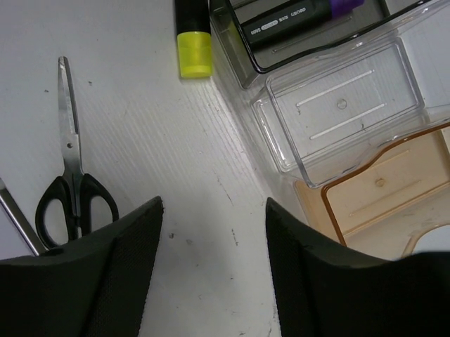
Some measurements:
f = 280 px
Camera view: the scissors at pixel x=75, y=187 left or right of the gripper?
The scissors at pixel x=75, y=187? left.

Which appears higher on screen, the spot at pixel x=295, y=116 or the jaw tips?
In the picture, the spot at pixel x=295, y=116 appears higher than the jaw tips.

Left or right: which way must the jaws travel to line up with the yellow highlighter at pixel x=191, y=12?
Looks like left.

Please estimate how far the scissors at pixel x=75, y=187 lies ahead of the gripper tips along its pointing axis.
Approx. 49mm.

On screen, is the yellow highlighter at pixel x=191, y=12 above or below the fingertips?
In the image, the yellow highlighter at pixel x=191, y=12 is above the fingertips.

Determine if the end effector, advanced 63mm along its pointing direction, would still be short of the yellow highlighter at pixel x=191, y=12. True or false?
true

